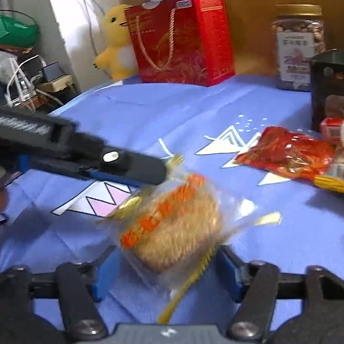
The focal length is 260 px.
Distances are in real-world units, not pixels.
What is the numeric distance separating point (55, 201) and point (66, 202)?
0.057 ft

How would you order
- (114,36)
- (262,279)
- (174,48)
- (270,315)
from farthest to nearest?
(114,36)
(174,48)
(262,279)
(270,315)

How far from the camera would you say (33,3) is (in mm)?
674

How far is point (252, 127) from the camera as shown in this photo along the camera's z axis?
0.30 meters

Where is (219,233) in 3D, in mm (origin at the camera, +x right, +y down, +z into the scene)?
(26, 32, 138)

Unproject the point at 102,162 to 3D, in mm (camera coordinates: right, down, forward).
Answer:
(-39, -5, 144)

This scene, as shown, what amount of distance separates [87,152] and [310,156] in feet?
0.62

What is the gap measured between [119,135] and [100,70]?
55.7cm

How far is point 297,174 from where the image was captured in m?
0.21

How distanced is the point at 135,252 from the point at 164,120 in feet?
0.84

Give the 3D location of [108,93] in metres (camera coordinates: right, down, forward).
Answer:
(-0.141, -0.176, 0.561)

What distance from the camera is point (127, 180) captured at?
15.6 centimetres

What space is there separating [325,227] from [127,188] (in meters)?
0.17

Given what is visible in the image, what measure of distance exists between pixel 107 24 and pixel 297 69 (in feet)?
1.48

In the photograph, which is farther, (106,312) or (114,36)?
(114,36)

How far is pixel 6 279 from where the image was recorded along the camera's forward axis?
71 millimetres

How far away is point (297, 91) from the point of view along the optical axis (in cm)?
40.1

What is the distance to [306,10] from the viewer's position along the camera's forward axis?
0.32 metres

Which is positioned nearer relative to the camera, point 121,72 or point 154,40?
point 154,40

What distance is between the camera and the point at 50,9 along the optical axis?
653mm

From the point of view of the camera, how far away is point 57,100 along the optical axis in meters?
0.75

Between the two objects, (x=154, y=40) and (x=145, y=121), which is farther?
(x=154, y=40)

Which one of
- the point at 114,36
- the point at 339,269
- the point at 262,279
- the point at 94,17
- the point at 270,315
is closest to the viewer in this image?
the point at 270,315
